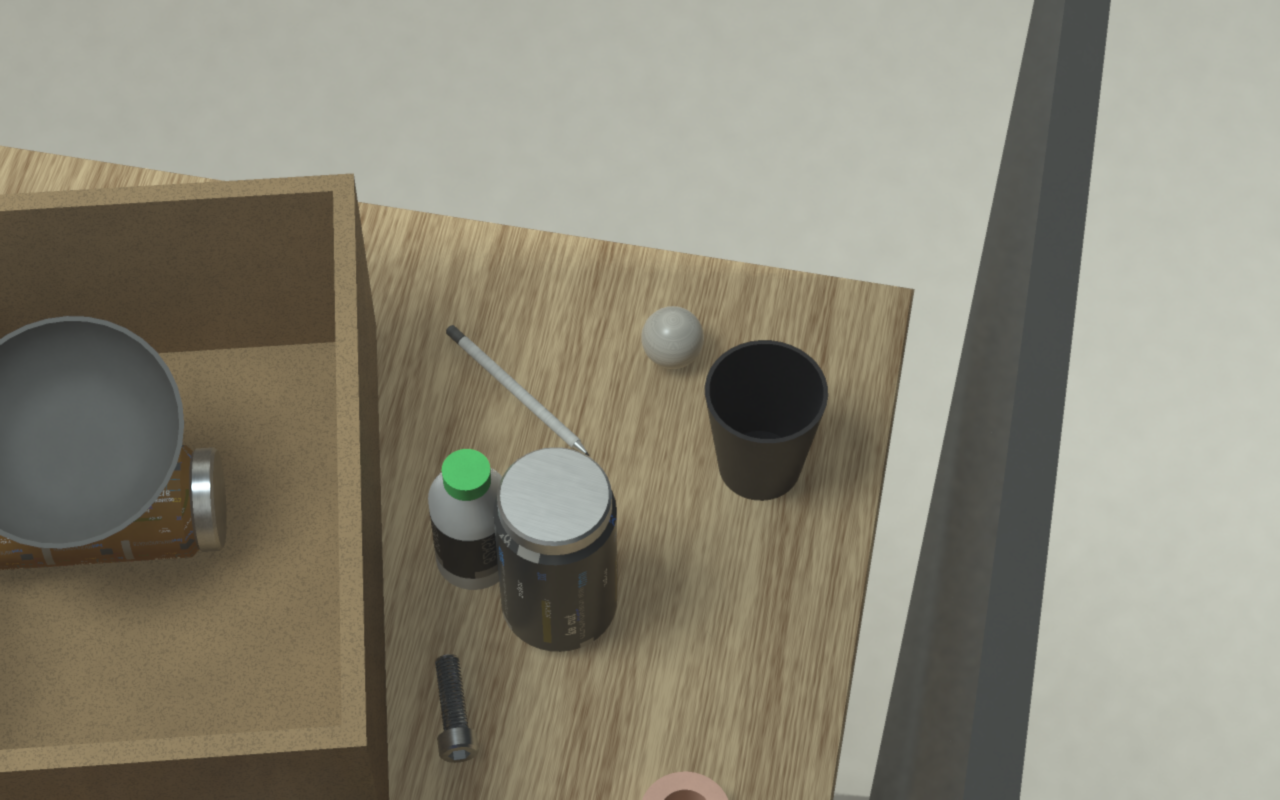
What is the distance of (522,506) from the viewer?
145.3 cm

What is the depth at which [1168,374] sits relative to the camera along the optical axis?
2.73m

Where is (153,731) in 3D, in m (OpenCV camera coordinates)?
(-0.304, 0.207, 1.519)

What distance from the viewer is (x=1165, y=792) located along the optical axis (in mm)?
2452

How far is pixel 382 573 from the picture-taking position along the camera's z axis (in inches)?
62.13

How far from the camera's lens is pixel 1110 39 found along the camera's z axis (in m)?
3.00

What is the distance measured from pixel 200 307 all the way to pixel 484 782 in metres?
0.38

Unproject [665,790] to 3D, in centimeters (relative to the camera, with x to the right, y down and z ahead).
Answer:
(1.6, 23.8, 148.2)

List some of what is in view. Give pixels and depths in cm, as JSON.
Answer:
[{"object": "bottle", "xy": [465, 520], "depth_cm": 151.2}, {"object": "pen", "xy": [516, 389], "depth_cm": 165.5}]

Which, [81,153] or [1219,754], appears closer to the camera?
[1219,754]

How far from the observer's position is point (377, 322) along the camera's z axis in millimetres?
1694

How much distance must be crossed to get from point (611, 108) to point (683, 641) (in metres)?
1.47

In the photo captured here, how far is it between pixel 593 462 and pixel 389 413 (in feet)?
0.77

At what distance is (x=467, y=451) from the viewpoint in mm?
1510

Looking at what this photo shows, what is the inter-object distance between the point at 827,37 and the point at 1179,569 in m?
0.82

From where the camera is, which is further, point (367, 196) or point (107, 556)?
point (367, 196)

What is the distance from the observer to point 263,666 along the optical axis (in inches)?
60.79

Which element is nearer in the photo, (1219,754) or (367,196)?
(1219,754)
